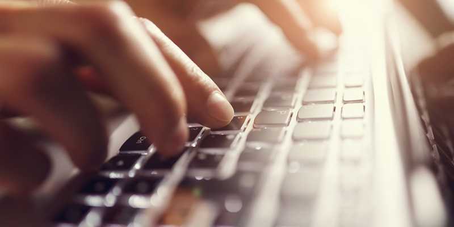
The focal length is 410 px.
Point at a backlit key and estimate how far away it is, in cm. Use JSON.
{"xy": [272, 118], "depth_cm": 16.0}
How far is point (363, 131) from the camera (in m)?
0.137
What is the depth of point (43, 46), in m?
0.144
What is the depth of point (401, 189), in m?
0.114
